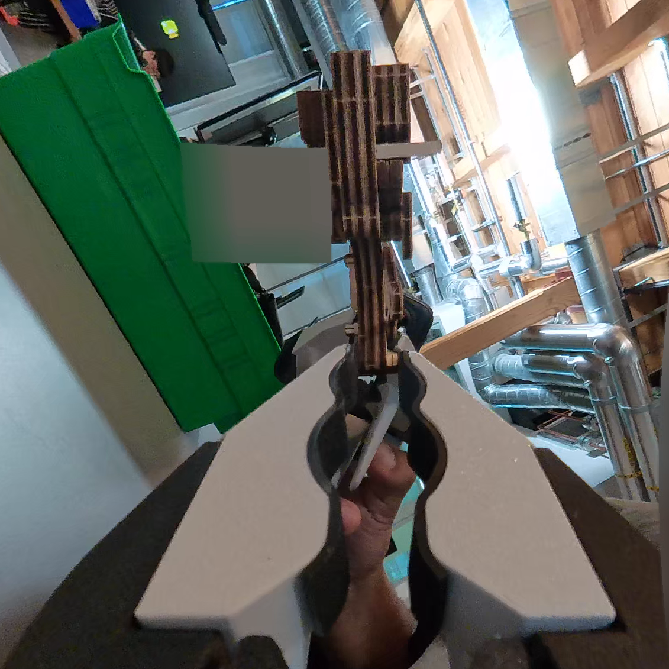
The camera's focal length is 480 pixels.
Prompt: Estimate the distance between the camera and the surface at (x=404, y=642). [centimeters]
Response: 32.8 cm

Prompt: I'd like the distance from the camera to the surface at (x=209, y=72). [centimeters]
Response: 538.9 cm

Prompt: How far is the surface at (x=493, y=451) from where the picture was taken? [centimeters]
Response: 8.8 cm

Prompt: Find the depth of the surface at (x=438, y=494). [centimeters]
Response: 7.9 cm

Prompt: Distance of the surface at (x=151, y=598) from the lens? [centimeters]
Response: 6.5 cm

